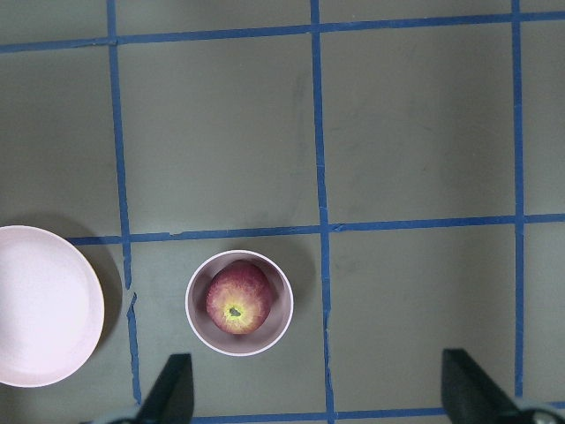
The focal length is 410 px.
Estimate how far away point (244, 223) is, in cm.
50.0
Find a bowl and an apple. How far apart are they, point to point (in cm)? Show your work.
Bowl: at (234, 344), depth ≈ 47.1 cm
Apple: at (240, 295), depth ≈ 43.7 cm
Difference in the image plane ≈ 6.5 cm
Depth difference = 47.1 - 43.7 = 3.4 cm
Distance = sqrt(difference in the image plane^2 + depth difference^2) = sqrt(6.5^2 + 3.4^2) = 7.3 cm
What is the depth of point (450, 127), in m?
0.487
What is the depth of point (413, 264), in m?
0.498
